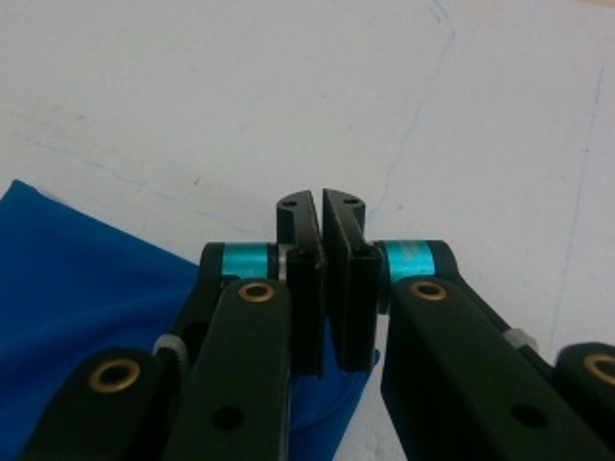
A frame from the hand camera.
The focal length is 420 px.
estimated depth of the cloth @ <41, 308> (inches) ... 6
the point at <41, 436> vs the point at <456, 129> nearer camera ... point at <41, 436>
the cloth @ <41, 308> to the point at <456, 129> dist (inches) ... 7
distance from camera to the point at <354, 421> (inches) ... 5
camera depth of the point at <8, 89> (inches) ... 8
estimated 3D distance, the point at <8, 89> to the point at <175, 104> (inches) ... 4
